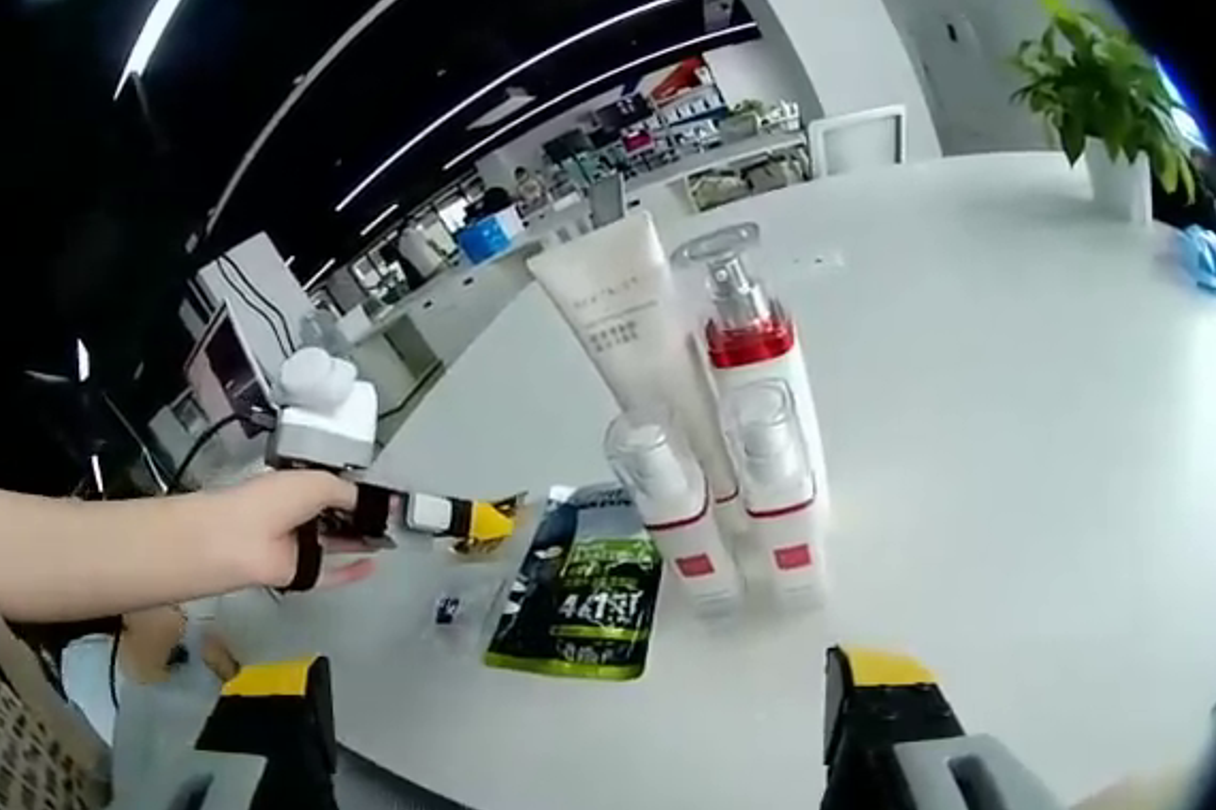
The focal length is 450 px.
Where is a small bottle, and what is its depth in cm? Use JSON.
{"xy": [653, 461], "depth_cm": 16.3}
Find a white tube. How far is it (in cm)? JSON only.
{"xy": [611, 284], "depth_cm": 18.1}
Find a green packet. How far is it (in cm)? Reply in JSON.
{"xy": [577, 614], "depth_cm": 26.5}
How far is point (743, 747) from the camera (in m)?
0.160
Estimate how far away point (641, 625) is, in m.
0.239
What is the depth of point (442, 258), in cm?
364.6
